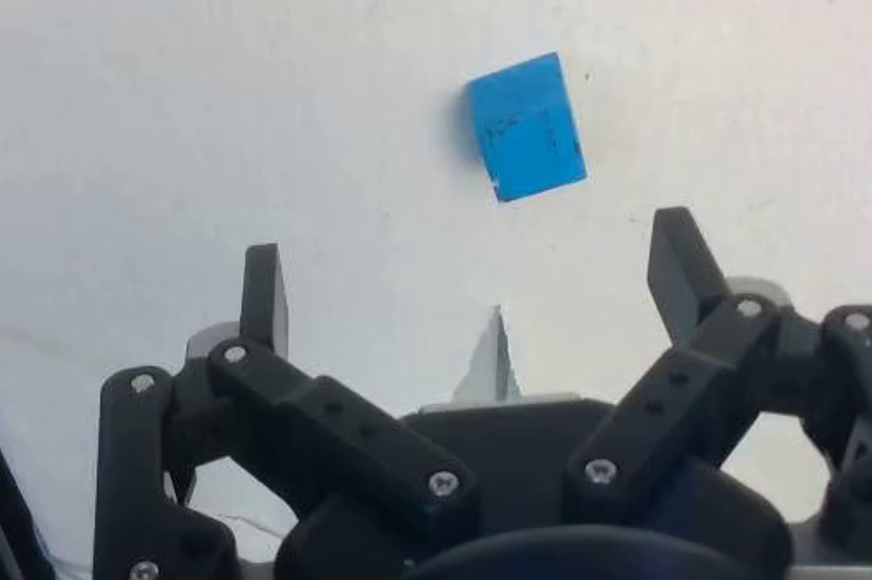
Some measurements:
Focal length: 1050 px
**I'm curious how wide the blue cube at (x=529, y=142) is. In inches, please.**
1.9 in.

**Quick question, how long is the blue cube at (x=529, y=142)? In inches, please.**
2.7 in.

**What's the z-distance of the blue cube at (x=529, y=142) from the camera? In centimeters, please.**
54.8 cm.

